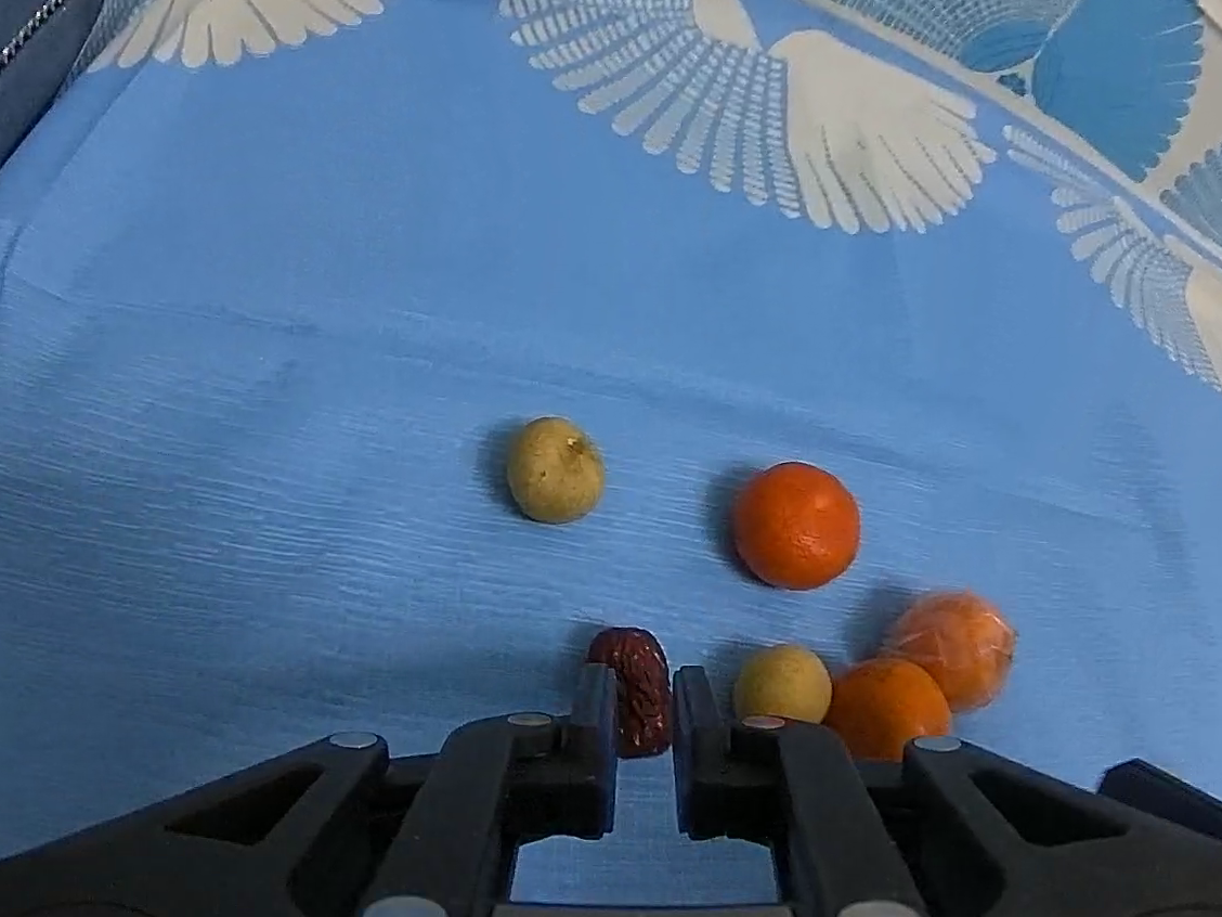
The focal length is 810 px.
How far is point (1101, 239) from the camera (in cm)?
40.7
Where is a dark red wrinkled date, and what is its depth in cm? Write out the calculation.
Location: (644, 735)
Opposite edges: (616, 628), (659, 754)
Size in the image = √((659 − 616)² + (754 − 628)²) = 133 px
True size ≈ 3.3 cm
Distance = focal length × true size ÷ size in the image = 810 × 3.3 ÷ 133 = 20.1 cm
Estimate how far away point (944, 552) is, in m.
0.264
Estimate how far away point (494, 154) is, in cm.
27.4
